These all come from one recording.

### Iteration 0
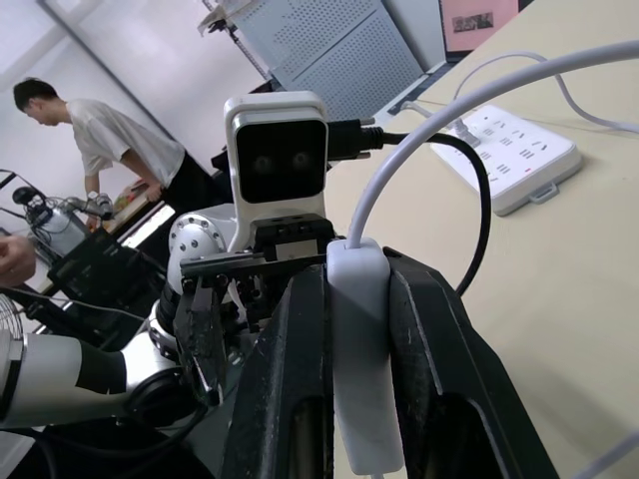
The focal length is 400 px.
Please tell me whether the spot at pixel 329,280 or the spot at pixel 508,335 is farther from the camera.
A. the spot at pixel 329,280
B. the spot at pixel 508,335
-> B. the spot at pixel 508,335
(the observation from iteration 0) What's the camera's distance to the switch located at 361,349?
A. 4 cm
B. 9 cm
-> B. 9 cm
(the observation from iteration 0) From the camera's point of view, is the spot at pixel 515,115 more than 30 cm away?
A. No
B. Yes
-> B. Yes

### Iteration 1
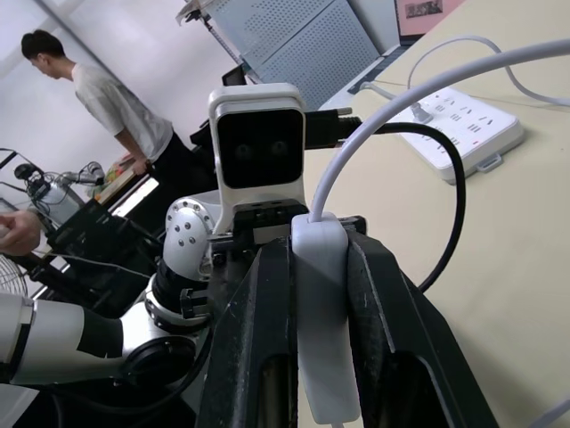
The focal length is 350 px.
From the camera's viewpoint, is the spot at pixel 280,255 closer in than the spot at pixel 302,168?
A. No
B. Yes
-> B. Yes

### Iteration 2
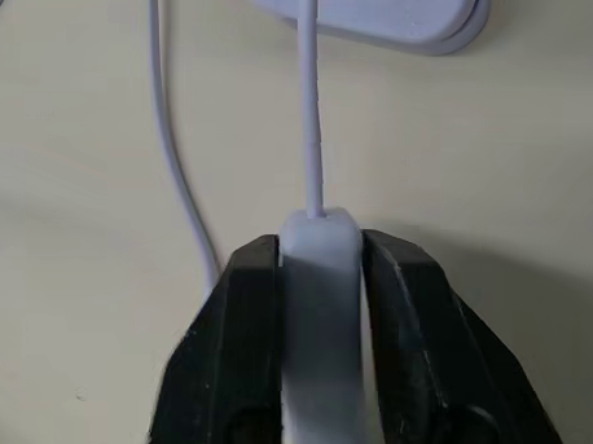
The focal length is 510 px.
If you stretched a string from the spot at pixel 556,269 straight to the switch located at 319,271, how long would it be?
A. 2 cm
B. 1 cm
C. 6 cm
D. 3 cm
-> C. 6 cm
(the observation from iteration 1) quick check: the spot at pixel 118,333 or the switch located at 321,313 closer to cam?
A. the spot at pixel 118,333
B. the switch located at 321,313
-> B. the switch located at 321,313
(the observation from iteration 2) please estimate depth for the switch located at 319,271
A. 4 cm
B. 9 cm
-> B. 9 cm
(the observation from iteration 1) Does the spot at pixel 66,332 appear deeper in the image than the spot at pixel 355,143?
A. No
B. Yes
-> B. Yes
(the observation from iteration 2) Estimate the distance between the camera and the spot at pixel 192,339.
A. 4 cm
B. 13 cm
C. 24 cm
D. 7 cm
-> D. 7 cm
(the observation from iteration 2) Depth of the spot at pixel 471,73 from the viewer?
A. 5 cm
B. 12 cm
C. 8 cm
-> B. 12 cm
